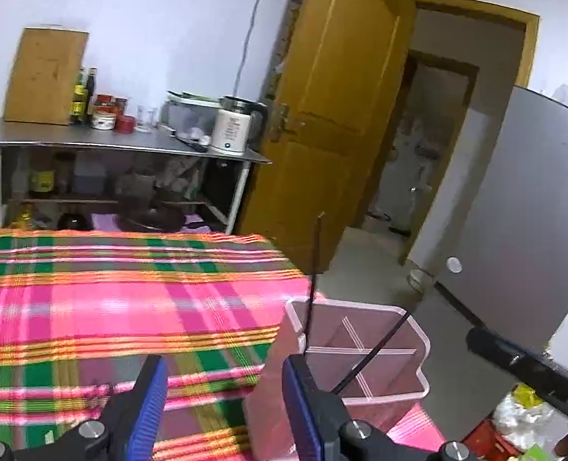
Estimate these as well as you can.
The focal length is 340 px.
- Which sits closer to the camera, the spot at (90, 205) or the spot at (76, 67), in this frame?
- the spot at (76, 67)
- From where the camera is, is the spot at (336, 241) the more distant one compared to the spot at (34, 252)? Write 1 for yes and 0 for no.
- 1
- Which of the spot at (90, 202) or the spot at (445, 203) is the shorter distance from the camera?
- the spot at (90, 202)
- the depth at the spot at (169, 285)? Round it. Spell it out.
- forty-eight centimetres
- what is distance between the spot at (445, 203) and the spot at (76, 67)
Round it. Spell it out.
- two hundred eighty-three centimetres
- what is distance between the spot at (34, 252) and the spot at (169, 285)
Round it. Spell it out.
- twenty-three centimetres
